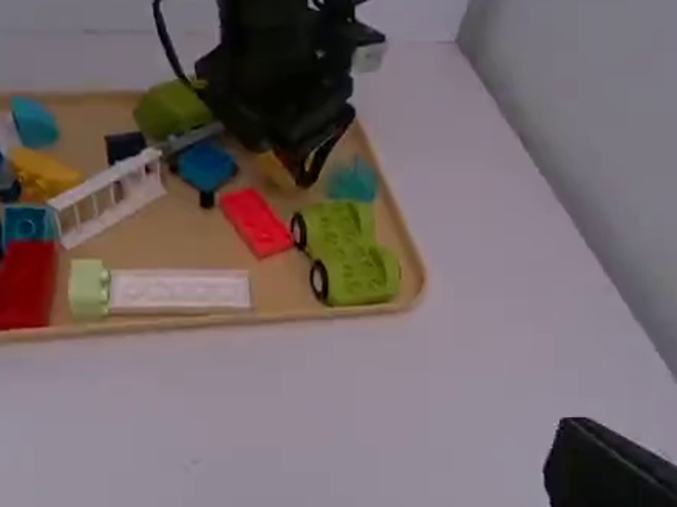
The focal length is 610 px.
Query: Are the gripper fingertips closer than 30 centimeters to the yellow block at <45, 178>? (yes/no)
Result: No.
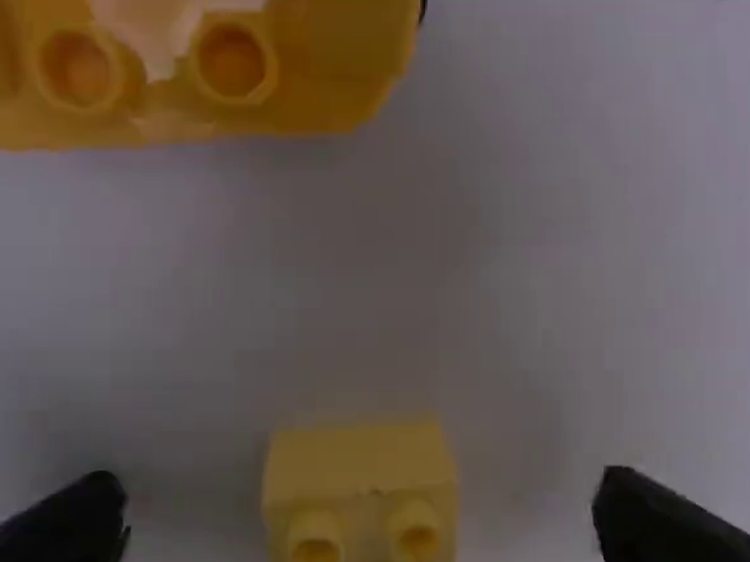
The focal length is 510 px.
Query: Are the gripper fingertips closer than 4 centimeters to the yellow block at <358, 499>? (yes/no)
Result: Yes.
